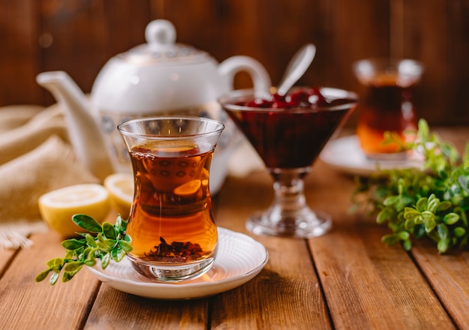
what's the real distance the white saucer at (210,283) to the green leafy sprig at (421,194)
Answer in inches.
Approximately 7.3 inches
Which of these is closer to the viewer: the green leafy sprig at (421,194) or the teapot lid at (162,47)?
The green leafy sprig
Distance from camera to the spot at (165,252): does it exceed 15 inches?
Yes
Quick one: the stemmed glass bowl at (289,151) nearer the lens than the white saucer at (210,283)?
No
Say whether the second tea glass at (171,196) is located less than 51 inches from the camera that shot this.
Yes
